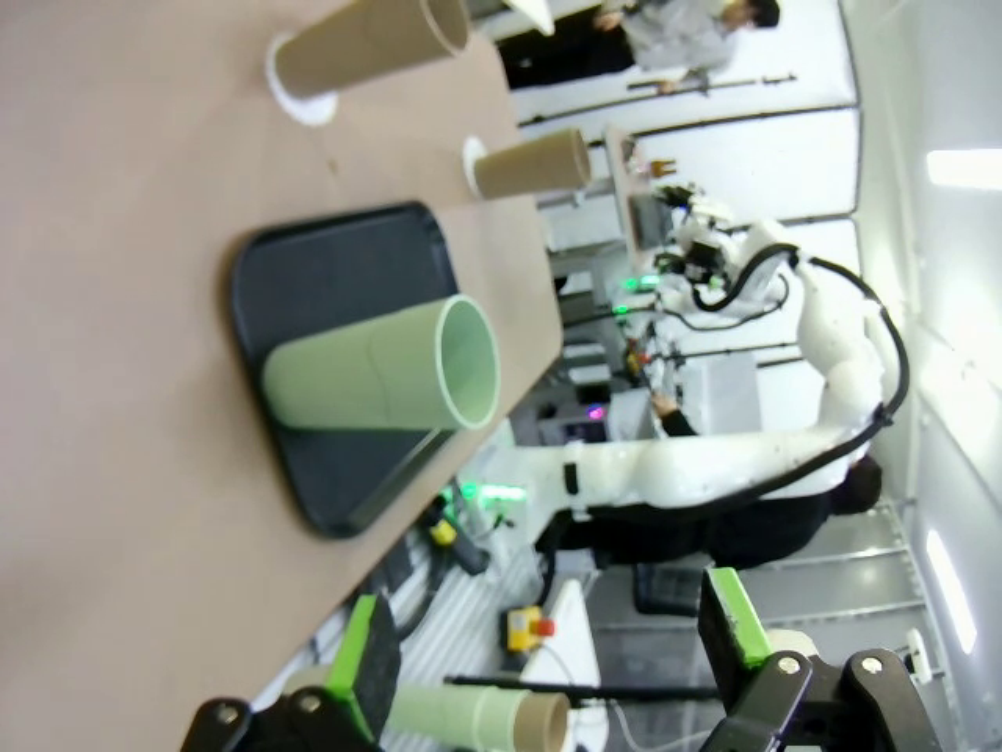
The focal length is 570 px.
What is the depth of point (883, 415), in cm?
77.3
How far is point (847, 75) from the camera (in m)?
2.788
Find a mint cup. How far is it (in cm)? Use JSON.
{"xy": [412, 368], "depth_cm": 33.2}
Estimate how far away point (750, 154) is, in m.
3.254
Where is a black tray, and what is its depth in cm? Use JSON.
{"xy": [307, 278], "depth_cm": 45.3}
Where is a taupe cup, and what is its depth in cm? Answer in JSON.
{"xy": [551, 163], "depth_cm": 71.1}
